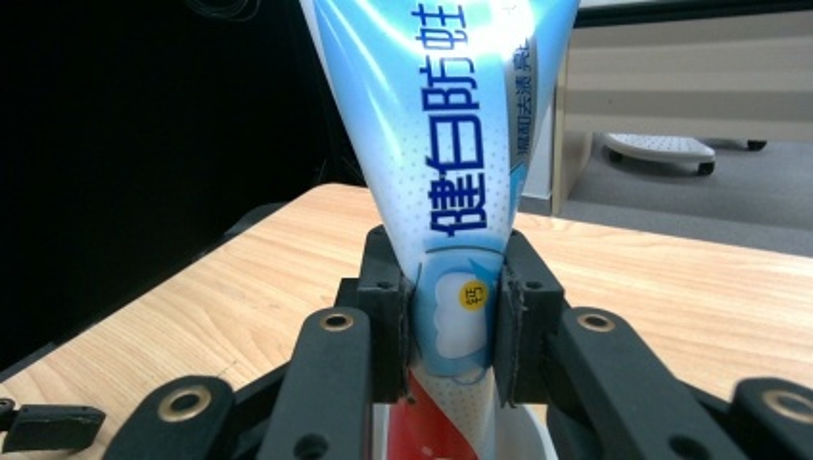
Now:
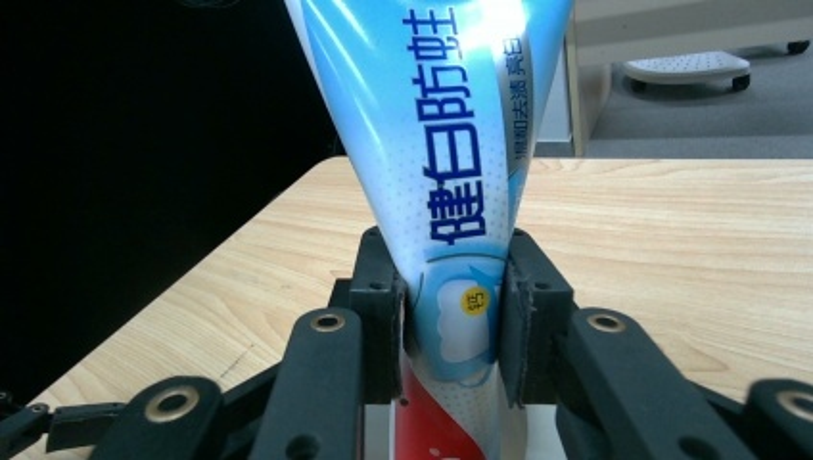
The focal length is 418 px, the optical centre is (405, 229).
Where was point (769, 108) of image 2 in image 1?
[729, 195]
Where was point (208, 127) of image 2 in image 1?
[198, 132]
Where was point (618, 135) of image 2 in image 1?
[593, 199]
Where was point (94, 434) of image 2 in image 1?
[57, 437]
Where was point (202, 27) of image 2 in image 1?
[210, 36]
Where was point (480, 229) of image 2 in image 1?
moved
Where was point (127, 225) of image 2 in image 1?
[96, 218]
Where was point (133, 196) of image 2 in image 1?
[108, 189]
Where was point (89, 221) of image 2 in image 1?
[55, 208]
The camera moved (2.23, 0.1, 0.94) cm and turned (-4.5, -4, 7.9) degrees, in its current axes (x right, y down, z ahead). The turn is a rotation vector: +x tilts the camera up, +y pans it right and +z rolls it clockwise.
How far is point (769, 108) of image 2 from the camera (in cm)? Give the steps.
Same point in image 1: (729, 195)
Lens distortion: small
Without the rotation = (729, 195) rotated by (4.5, 4, -7.9) degrees = (773, 109)
Parallax in x = 773 - 769 = 4 px, too small to triangulate
Depth by eye ≈ 140.0 cm
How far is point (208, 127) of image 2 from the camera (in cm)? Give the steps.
Same point in image 1: (198, 132)
Lens distortion: small
Without the rotation = (198, 132) rotated by (4.5, 4, -7.9) degrees = (216, 128)
Parallax in x = 216 - 208 = 8 px, too small to triangulate
Depth by eye ≈ 131.7 cm
